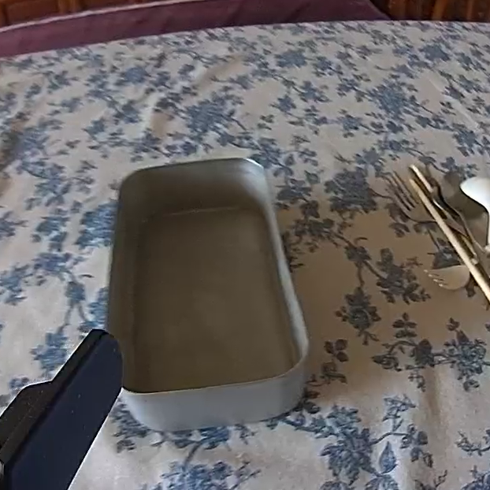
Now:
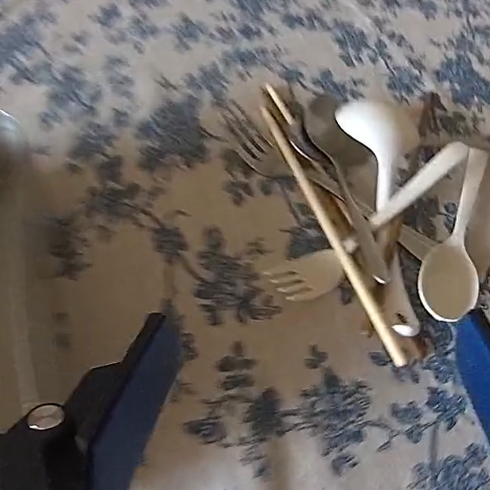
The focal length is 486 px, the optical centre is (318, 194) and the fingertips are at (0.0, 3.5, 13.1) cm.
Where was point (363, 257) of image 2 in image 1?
[482, 267]
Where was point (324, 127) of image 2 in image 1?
[453, 193]
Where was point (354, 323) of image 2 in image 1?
[476, 307]
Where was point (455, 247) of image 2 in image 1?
out of view
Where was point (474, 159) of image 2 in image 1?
out of view
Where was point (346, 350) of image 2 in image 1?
[471, 322]
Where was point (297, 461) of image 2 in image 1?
[442, 381]
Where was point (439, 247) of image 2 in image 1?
out of view
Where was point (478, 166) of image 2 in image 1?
out of view
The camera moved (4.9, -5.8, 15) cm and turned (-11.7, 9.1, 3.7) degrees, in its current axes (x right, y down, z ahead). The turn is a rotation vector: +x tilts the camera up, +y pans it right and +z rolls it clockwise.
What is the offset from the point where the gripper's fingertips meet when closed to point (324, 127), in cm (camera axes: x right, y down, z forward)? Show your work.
In image 1: (453, 193)
Lens distortion: too large to triangulate
Depth ≈ 31.1 cm
Right of the camera = (x - centre x) · depth / focal length = (324 - 318) · 31.1 / 486 = 0.4 cm
Down from the camera = (y - centre y) · depth / focal length = (127 - 194) · 31.1 / 486 = -4.3 cm
From the fingertips = (right, down, depth) - fingertips = (0.4, -4.3, 31.1) - (0.0, 3.5, 13.1) = (0.4, -7.8, 18.0) cm
Between the fingers? no
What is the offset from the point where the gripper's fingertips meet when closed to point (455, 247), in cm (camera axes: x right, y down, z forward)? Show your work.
In image 1: out of view, so can't triangulate
Depth ≈ 26.2 cm
Right of the camera ≈ 7.7 cm
Down from the camera ≈ 2.9 cm
From the fingertips = (right, down, depth) - fingertips = (7.7, 2.9, 26.2) - (0.0, 3.5, 13.1) = (7.7, -0.6, 13.1) cm
Between the fingers? no
